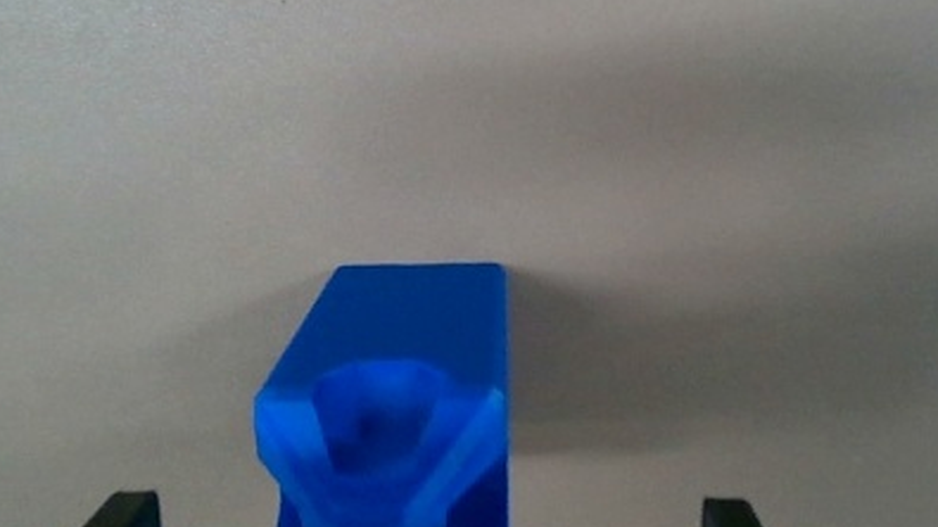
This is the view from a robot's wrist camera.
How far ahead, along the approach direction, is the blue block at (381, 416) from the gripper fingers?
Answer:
approximately 14mm
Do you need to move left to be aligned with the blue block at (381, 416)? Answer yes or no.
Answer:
yes
